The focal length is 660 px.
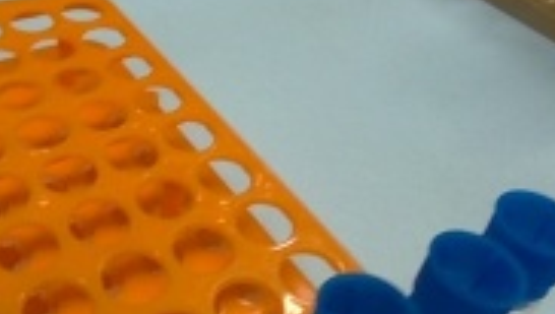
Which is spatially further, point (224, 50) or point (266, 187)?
point (224, 50)

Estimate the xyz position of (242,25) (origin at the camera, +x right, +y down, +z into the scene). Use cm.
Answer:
(-2.1, -7.7, 38.3)

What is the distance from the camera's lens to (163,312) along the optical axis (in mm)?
176

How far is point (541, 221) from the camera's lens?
13.0cm

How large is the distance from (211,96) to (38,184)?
0.141 meters

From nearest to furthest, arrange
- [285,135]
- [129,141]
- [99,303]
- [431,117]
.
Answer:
[99,303]
[129,141]
[285,135]
[431,117]

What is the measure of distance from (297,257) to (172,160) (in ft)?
0.169

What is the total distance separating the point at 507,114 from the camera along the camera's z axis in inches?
14.38

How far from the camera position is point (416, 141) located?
33.4cm

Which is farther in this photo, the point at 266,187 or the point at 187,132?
the point at 187,132

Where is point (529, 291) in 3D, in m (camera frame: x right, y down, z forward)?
(0.045, 0.024, 0.129)

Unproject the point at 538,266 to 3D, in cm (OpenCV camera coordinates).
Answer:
(4.6, 1.9, 12.5)

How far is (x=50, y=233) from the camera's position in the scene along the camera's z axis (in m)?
0.187

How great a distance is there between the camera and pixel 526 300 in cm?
13.1

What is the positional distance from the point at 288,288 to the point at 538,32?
1.061 feet

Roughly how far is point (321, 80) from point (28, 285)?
0.218 meters

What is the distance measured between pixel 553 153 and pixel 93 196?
24.3cm

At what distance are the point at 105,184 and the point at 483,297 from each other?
0.126m

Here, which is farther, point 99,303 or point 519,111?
point 519,111

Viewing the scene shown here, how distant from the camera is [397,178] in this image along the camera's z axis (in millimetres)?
311

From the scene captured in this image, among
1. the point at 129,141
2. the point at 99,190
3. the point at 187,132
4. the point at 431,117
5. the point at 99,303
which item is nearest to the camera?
the point at 99,303

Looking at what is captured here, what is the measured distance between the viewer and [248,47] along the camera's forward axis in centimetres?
36.8

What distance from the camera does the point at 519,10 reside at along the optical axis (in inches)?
17.63
